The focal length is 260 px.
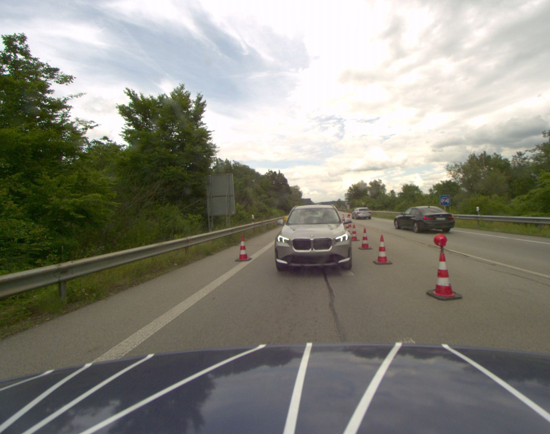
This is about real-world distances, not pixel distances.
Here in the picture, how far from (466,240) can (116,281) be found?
12.5 m

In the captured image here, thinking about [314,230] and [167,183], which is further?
[167,183]

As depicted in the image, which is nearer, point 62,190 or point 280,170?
point 62,190

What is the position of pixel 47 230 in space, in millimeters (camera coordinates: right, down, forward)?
(-5658, 325, 7575)

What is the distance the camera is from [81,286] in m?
5.63

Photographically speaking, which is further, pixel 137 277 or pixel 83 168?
pixel 83 168

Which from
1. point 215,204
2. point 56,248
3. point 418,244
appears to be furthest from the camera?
point 215,204

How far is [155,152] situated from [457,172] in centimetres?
4620

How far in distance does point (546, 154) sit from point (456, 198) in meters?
27.2

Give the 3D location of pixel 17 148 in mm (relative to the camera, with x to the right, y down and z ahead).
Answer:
(-5915, -1607, 7047)

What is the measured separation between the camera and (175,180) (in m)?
14.8

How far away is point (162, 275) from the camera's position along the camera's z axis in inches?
293

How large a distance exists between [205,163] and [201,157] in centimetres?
64

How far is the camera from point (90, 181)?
8.27m

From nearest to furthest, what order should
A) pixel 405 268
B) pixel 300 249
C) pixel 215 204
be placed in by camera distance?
pixel 300 249
pixel 405 268
pixel 215 204

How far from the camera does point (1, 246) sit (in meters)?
5.73

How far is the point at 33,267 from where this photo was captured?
6834mm

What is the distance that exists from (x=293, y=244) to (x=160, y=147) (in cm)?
1245

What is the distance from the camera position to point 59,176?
359 inches

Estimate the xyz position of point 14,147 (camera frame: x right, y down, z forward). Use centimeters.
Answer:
(-601, -165, 710)

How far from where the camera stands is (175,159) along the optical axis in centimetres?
1466

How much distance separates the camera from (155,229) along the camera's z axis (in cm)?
1277

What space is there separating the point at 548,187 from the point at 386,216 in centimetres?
1881
